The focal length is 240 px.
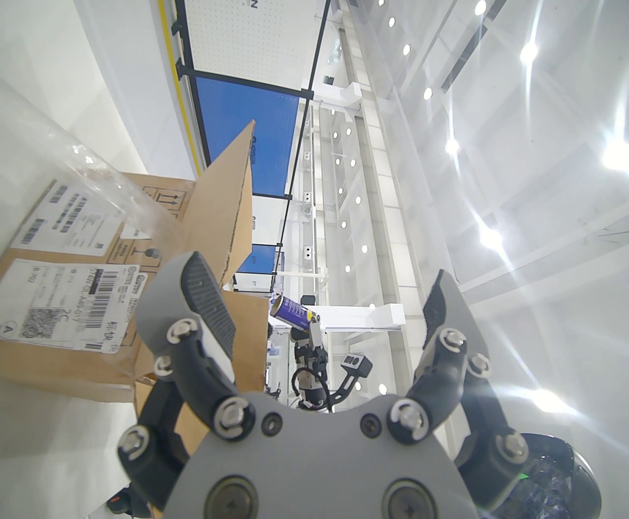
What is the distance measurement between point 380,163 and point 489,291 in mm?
4332

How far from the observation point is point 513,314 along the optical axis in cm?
377.4

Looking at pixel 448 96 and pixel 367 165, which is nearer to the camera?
pixel 448 96

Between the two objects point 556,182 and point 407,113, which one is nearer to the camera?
point 556,182

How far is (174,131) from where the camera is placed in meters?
2.00

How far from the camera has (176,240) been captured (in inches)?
9.80

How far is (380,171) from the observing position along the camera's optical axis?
656.7 cm

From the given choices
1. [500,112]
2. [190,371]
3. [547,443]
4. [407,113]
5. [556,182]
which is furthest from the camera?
[407,113]

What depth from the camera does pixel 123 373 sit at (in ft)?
0.58

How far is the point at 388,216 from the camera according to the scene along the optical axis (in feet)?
20.36

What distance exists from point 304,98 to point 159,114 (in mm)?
1234

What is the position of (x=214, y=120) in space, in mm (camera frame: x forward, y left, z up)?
(2323, 1092, 1415)

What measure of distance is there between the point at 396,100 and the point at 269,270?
6007 millimetres

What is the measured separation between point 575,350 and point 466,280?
6.776 ft

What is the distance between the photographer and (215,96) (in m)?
2.13

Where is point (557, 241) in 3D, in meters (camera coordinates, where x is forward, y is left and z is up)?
(3.192, -3.397, 0.262)

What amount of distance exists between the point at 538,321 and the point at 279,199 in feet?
14.05

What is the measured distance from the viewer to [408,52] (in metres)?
6.05

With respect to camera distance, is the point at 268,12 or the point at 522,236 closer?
the point at 268,12

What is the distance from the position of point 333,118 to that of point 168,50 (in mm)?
8261

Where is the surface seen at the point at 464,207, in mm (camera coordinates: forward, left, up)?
(4764, -2930, 1071)

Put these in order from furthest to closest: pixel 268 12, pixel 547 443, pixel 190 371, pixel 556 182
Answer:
1. pixel 556 182
2. pixel 268 12
3. pixel 547 443
4. pixel 190 371

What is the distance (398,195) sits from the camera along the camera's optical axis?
6.50m
